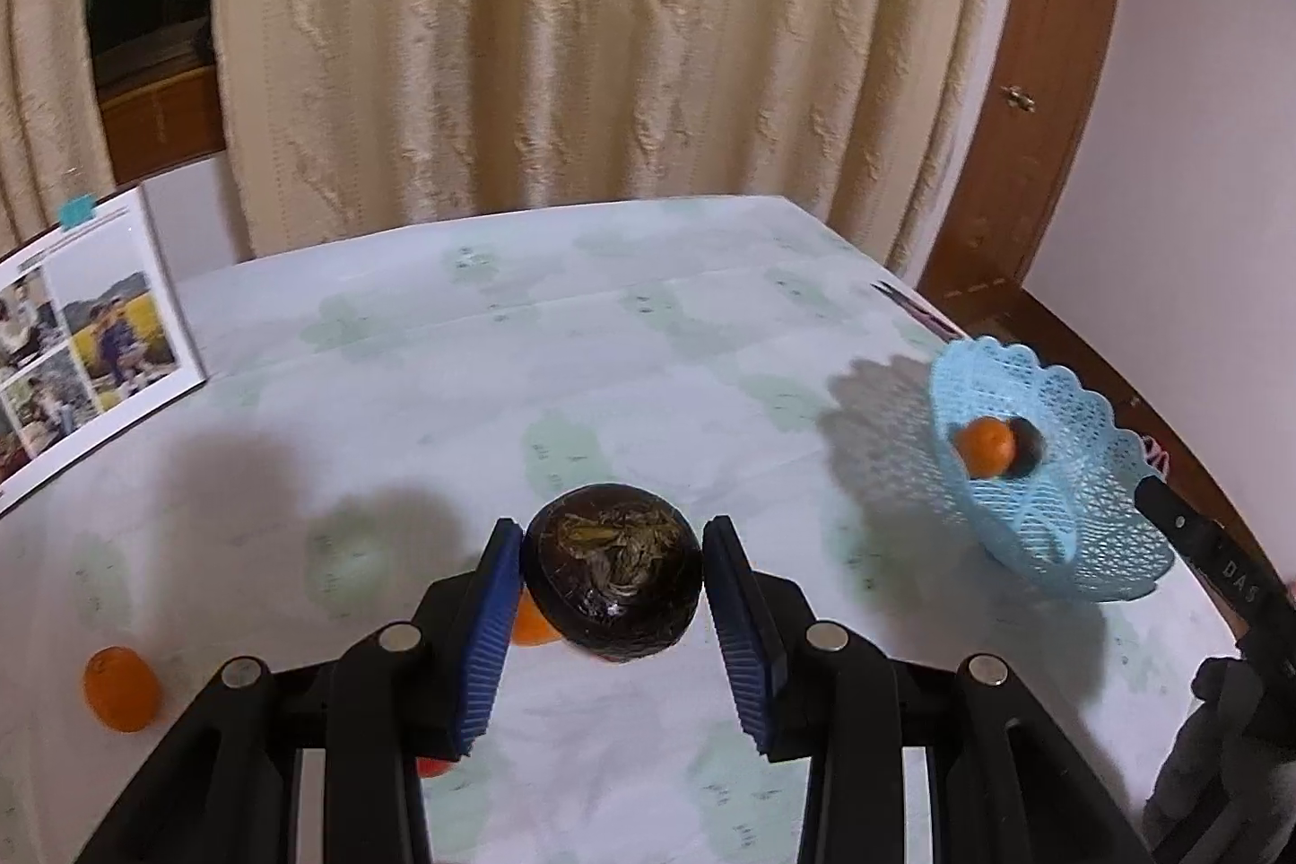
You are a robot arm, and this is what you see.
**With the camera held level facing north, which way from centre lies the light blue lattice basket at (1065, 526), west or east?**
East

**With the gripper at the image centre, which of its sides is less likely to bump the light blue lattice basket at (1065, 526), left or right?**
Left

